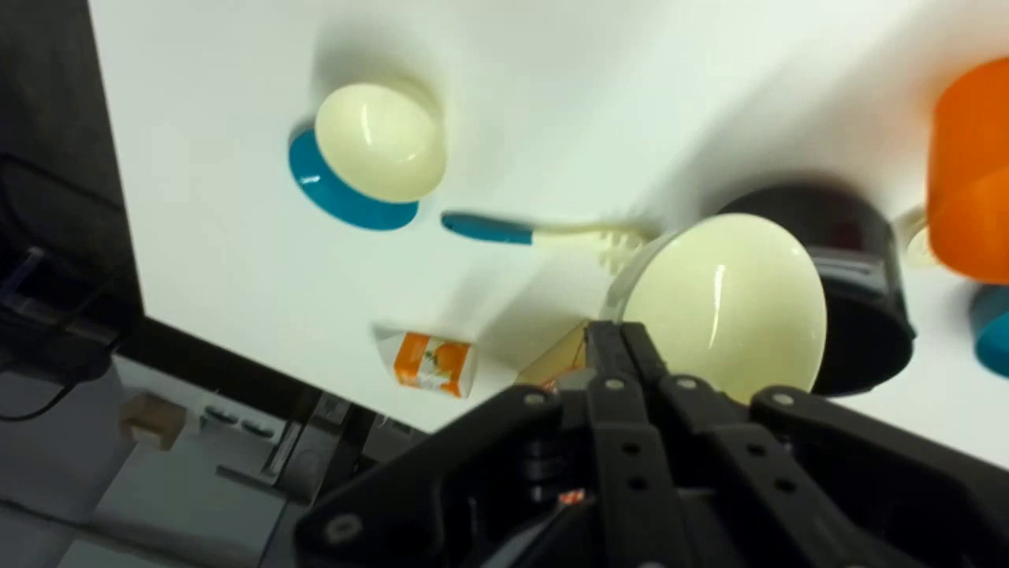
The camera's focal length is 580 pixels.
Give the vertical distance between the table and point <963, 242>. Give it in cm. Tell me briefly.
It's 6.8cm up.
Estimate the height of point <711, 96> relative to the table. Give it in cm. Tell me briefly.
It's 0.0cm up.
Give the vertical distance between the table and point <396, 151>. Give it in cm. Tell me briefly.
It's 1.5cm up.
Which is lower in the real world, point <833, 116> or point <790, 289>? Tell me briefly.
It's point <833, 116>.
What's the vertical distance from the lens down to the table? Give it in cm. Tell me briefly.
It's 28.7cm up.
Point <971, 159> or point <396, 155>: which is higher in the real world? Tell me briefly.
It's point <971, 159>.
